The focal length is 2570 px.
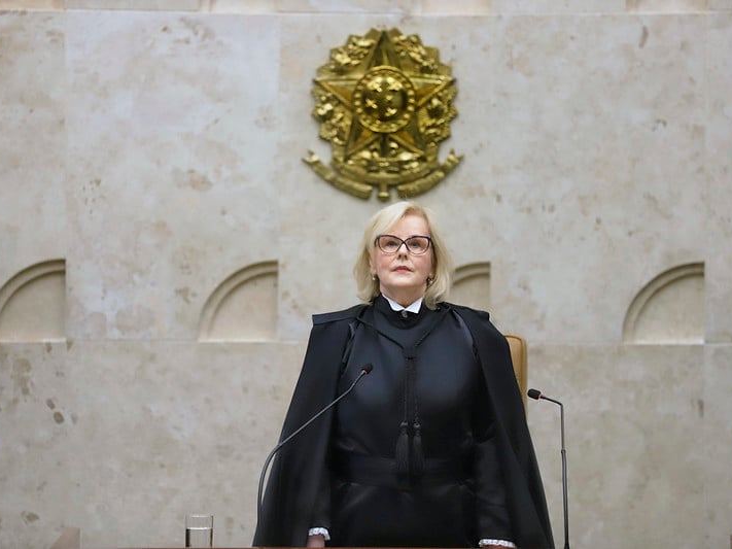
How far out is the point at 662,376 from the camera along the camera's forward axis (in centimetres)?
1003

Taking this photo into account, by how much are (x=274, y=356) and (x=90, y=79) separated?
4.26 feet

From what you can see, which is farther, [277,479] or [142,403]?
[142,403]

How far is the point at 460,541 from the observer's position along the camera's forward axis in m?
6.77

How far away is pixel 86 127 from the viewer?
10.0m

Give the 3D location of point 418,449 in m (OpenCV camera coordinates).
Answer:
(0.14, 0.45, 6.64)

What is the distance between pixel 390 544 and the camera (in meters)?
6.75

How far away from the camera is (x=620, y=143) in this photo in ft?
32.8

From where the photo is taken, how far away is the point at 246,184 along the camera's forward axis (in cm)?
1006

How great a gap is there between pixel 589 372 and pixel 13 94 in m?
2.49

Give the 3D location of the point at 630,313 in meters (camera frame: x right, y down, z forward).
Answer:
(1.04, 0.15, 10.10)

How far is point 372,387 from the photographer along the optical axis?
6.86 m

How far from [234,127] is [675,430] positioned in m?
2.09

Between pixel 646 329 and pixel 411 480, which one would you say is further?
pixel 646 329

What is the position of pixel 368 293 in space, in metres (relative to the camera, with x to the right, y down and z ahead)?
(0.01, 0.05, 7.24)

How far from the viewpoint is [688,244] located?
32.8 feet

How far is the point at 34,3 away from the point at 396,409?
12.9ft

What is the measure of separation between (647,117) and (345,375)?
3.35 meters

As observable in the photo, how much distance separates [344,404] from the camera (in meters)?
6.91

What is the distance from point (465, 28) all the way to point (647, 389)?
5.17ft

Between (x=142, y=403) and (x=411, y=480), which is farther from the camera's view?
(x=142, y=403)
